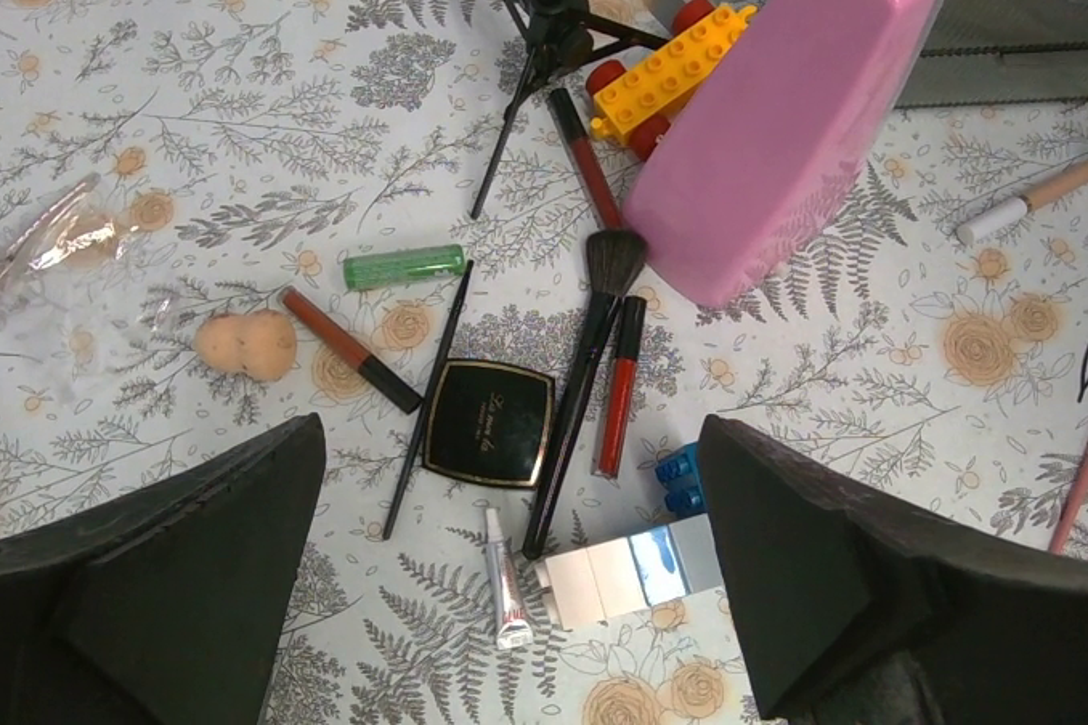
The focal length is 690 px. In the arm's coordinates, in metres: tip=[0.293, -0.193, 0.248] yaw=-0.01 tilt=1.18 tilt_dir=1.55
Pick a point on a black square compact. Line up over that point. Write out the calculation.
Black square compact: at (487, 437)
Where the gripper would land: (506, 513)
Error right in the image ≈ -0.009 m
Error up in the image ≈ 0.038 m
Image right, in the arm's axes = (cos(yaw), sin(yaw)) = (cos(-0.01), sin(-0.01)) = (1.000, -0.010)
Image up, in the arm's axes = (-sin(yaw), cos(yaw)) = (0.010, 1.000)
Move = error right × image right + error up × image up = -0.009 × (1.000, -0.010) + 0.038 × (0.010, 1.000) = (-0.009, 0.038) m
New position = tip + move = (0.293, -0.193) + (-0.009, 0.038) = (0.284, -0.155) m
Length of the move = √((-0.009)² + 0.038²) = 0.039 m
Lined up to begin with (within 0.02 m)? 0.039 ≥ 0.02, so no
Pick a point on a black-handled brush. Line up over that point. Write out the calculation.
Black-handled brush: at (615, 247)
Where the gripper would land: (506, 513)
Error right in the image ≈ 0.063 m
Error up in the image ≈ 0.147 m
Image right, in the arm's axes = (cos(yaw), sin(yaw)) = (cos(-0.01), sin(-0.01)) = (1.000, -0.010)
Image up, in the arm's axes = (-sin(yaw), cos(yaw)) = (0.010, 1.000)
Move = error right × image right + error up × image up = 0.063 × (1.000, -0.010) + 0.147 × (0.010, 1.000) = (0.064, 0.146) m
New position = tip + move = (0.293, -0.193) + (0.064, 0.146) = (0.357, -0.047) m
Length of the move = √(0.064² + 0.146²) = 0.159 m
Lined up to begin with (within 0.02 m)? 0.159 ≥ 0.02, so no
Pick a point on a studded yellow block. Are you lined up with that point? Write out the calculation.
Studded yellow block: at (652, 90)
Where the gripper would land: (506, 513)
Error right in the image ≈ 0.087 m
Error up in the image ≈ 0.242 m
Image right, in the arm's axes = (cos(yaw), sin(yaw)) = (cos(-0.01), sin(-0.01)) = (1.000, -0.010)
Image up, in the arm's axes = (-sin(yaw), cos(yaw)) = (0.010, 1.000)
Move = error right × image right + error up × image up = 0.087 × (1.000, -0.010) + 0.242 × (0.010, 1.000) = (0.089, 0.241) m
New position = tip + move = (0.293, -0.193) + (0.089, 0.241) = (0.382, 0.048) m
Length of the move = √(0.089² + 0.241²) = 0.257 m
Lined up (within 0.02 m)? 0.257 ≥ 0.02, so no
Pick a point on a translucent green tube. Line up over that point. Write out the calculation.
Translucent green tube: at (406, 267)
Where the gripper would land: (506, 513)
Error right in the image ≈ -0.056 m
Error up in the image ≈ 0.135 m
Image right, in the arm's axes = (cos(yaw), sin(yaw)) = (cos(-0.01), sin(-0.01)) = (1.000, -0.010)
Image up, in the arm's axes = (-sin(yaw), cos(yaw)) = (0.010, 1.000)
Move = error right × image right + error up × image up = -0.056 × (1.000, -0.010) + 0.135 × (0.010, 1.000) = (-0.055, 0.136) m
New position = tip + move = (0.293, -0.193) + (-0.055, 0.136) = (0.238, -0.057) m
Length of the move = √((-0.055)² + 0.136²) = 0.147 m
Lined up to begin with (within 0.02 m)? 0.147 ≥ 0.02, so no
